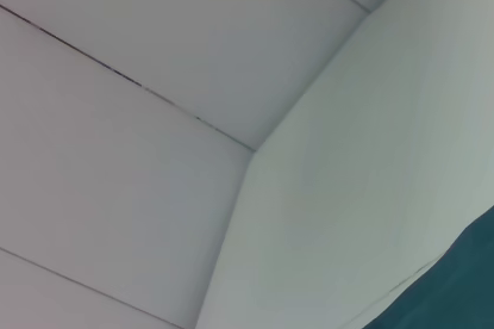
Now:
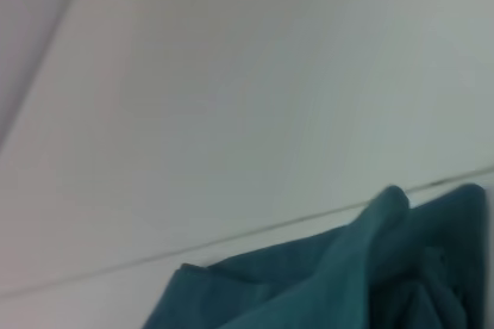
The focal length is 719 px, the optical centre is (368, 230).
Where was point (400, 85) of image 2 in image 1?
[479, 139]
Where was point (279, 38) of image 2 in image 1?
[388, 147]
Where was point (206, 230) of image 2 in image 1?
[348, 310]
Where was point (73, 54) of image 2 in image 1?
[247, 224]
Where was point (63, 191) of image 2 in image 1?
[246, 325]
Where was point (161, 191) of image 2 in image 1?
[314, 295]
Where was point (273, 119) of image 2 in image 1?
[389, 207]
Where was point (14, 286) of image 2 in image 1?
out of view
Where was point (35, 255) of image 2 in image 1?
out of view
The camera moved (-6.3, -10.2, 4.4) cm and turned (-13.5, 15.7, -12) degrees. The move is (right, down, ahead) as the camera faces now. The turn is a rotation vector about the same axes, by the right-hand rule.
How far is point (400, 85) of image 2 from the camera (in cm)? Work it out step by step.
Same point in image 1: (479, 139)
Lens distortion: small
With the camera's turn undone = (479, 139) rotated by (13.5, -15.7, 12) degrees = (318, -34)
Shift in y = -34 - 85 = -119 px
Pixels from centre = -34 - 230 = -264 px
Depth = (focal length * move down - pixels from centre * move ahead) / shift = (719 * (-10.2) - (-264) * 4.4) / (-119) = (-7333.8 - (-1161.6)) / (-119) = -6172.2 / (-119) = 51.9 cm
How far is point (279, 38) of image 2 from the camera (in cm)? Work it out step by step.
Same point in image 1: (388, 147)
Lens distortion: small
With the camera's turn undone = (388, 147) rotated by (13.5, -15.7, 12) degrees = (221, -53)
Shift in y = -53 - 38 = -91 px
Pixels from centre = -53 - 230 = -283 px
Depth = (focal length * move down - pixels from centre * move ahead) / shift = (719 * (-10.2) - (-283) * 4.4) / (-91) = (-7333.8 - (-1245.2)) / (-91) = -6088.6 / (-91) = 66.9 cm
